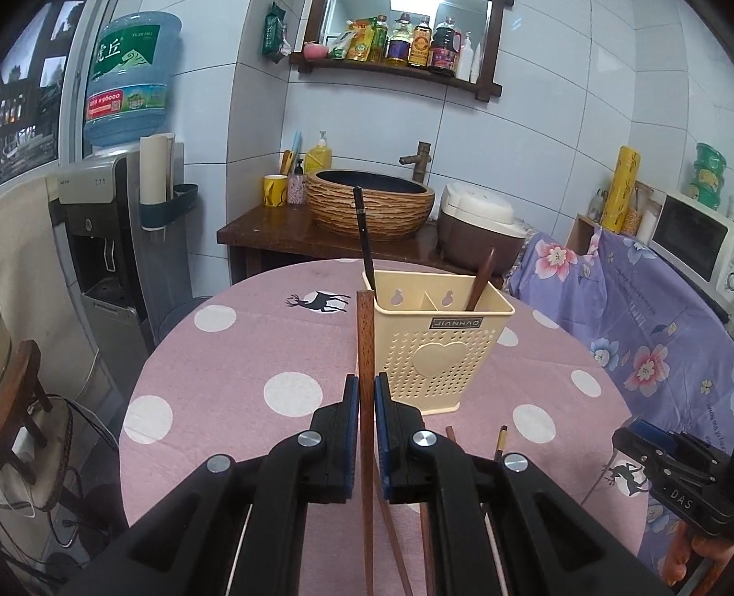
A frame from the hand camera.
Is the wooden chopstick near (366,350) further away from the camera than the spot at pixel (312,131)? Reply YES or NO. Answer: NO
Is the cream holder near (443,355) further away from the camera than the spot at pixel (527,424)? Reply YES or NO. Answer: NO
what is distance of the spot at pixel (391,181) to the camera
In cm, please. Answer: 97.7 cm
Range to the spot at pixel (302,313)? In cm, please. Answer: 46.8 cm
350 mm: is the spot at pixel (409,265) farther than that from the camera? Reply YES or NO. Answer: YES
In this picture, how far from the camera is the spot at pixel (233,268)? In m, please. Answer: 0.870 m
